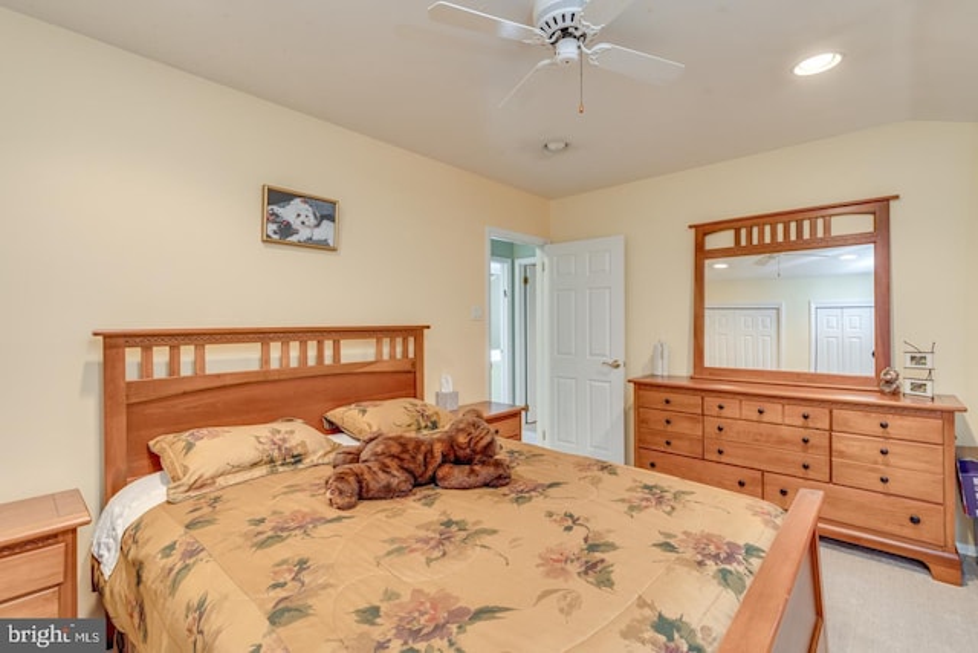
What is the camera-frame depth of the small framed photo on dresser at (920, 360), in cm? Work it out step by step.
Edges: (903, 360), (934, 360)
Physical span across the line of sight ≈ 17.8 cm
Apparent span = 934 − 903 = 31 px
Focal length ≈ 450 px
Depth = focal length × physical span / apparent span = 450 × 17.8 / 31 = 258.4 cm
